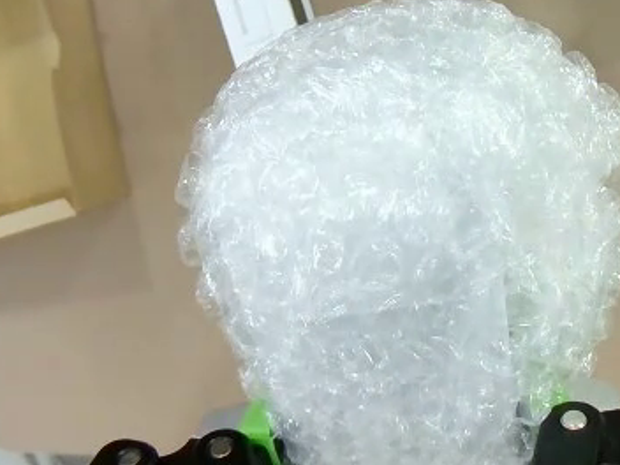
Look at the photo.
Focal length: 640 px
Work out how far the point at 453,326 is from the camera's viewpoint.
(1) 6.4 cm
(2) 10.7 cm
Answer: 2
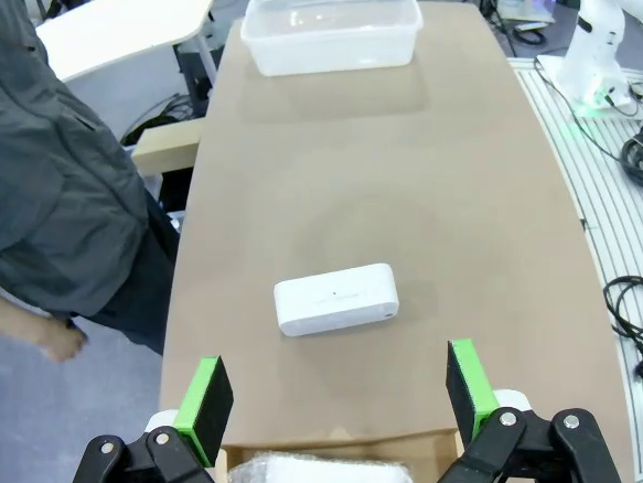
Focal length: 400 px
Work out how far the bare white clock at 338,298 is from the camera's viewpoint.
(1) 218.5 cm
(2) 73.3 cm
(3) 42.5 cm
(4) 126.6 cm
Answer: 3
